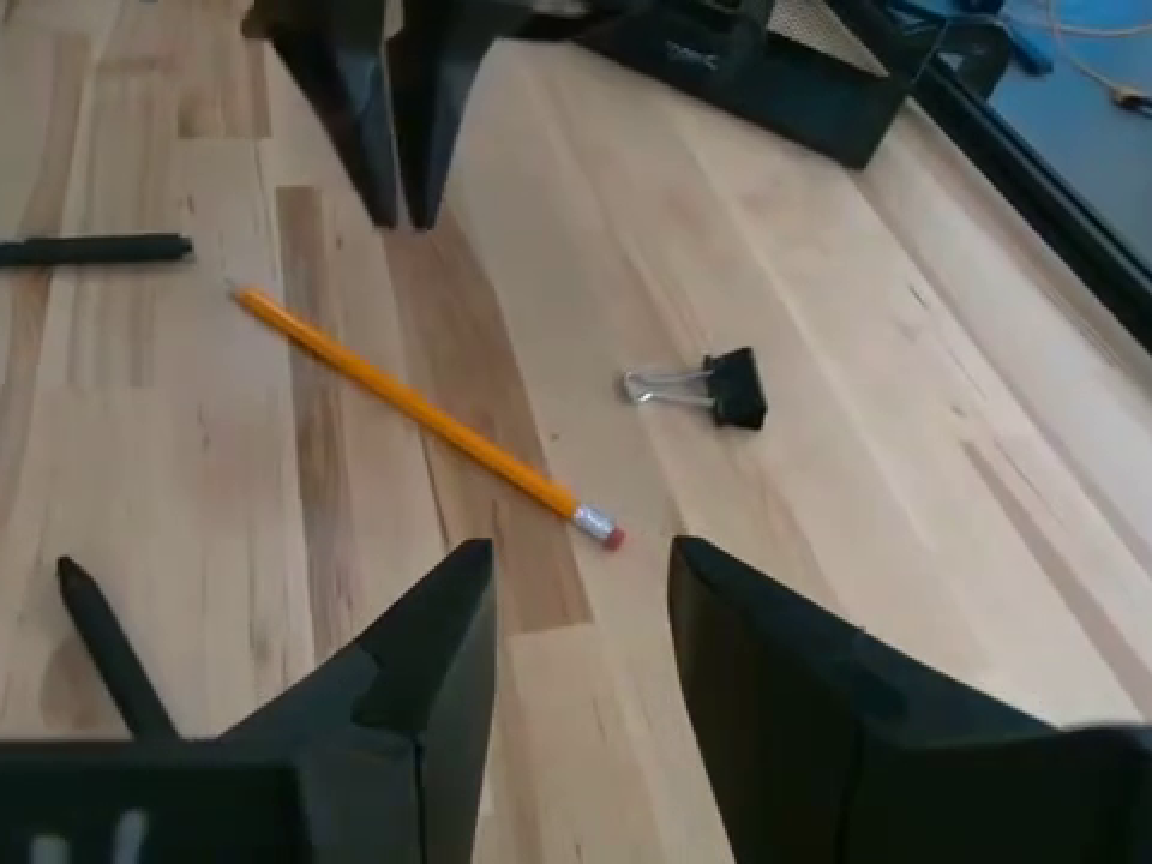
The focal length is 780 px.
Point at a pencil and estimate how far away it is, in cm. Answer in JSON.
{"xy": [308, 337], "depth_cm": 29.7}
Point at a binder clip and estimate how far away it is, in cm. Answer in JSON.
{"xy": [726, 375], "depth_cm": 31.3}
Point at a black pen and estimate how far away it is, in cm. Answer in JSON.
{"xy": [133, 248], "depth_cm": 31.0}
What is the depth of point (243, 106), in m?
0.388
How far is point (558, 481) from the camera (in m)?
0.280
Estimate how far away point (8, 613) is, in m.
0.223
